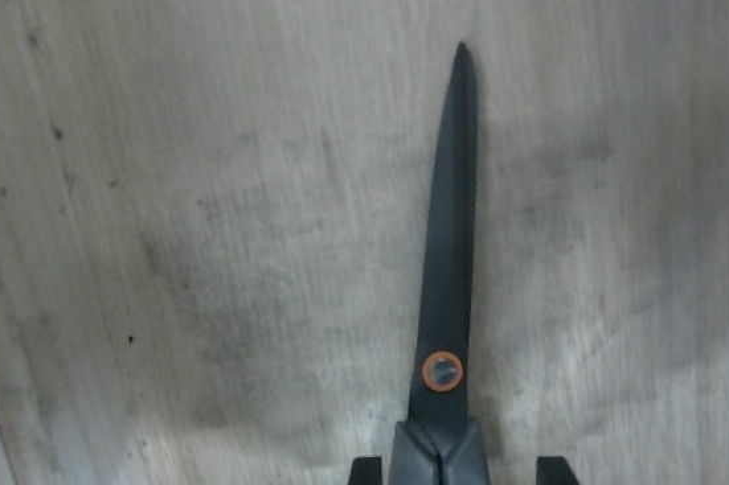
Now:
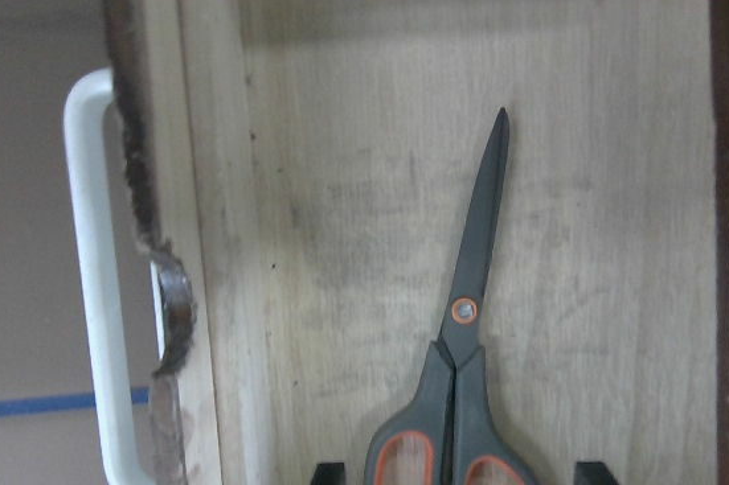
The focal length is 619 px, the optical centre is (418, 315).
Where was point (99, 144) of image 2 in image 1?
out of view
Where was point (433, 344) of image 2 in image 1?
[401, 426]
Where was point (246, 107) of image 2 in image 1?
[35, 87]
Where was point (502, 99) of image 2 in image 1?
[458, 29]
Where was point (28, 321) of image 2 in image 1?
out of view
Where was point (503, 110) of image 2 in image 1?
[462, 46]
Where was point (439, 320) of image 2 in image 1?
[405, 388]
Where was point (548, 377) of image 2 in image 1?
[575, 444]
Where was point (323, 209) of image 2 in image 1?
[195, 239]
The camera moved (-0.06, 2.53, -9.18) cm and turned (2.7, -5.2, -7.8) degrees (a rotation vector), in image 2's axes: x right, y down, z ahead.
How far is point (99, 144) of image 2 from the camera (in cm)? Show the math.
Same point in image 1: out of view, so can't triangulate
Depth by eye ≈ 22.6 cm
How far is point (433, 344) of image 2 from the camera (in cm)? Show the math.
Same point in image 1: (401, 426)
Lens distortion: small
Corrected for the turn = (401, 426) rotated by (-2.7, 5.2, 7.8) degrees = (440, 457)
Parallax in y = 457 - 344 = 113 px
Pixels from centre = 457 - 315 = 142 px
Depth = (focal length · move down - pixels from centre · move ahead) / parallax = (619 · 2.53 - 142 · (-9.18)) / 113 = (1566.07 - (-1303.56)) / 113 = 2869.63 / 113 = 25.4 cm
